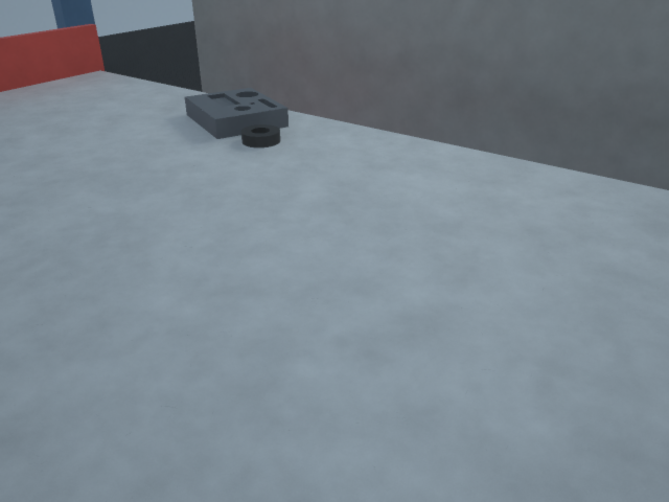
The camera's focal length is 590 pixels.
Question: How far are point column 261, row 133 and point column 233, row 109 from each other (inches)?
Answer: 3.2 inches

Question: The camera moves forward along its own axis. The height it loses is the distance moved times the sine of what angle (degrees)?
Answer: 29 degrees

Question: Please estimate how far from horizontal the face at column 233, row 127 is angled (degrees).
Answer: 90 degrees

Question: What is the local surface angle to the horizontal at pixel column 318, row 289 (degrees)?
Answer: 0 degrees

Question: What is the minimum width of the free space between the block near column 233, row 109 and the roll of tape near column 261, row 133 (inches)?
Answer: 0.6 inches

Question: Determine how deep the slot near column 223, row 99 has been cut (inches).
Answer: 0.3 inches

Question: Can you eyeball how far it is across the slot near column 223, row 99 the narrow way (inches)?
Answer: 1.4 inches

